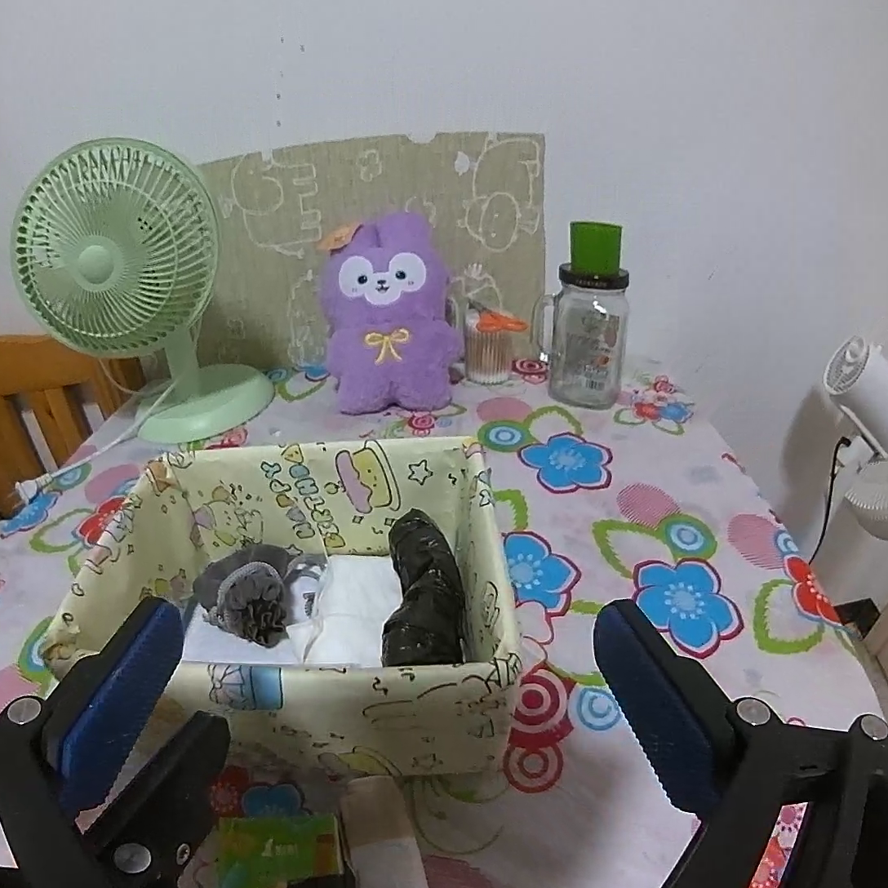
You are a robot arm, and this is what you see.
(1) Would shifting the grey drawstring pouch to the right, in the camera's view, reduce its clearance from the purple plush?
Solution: yes
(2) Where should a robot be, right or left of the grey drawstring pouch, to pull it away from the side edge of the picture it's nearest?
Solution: right
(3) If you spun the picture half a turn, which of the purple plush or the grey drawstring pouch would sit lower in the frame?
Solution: the purple plush
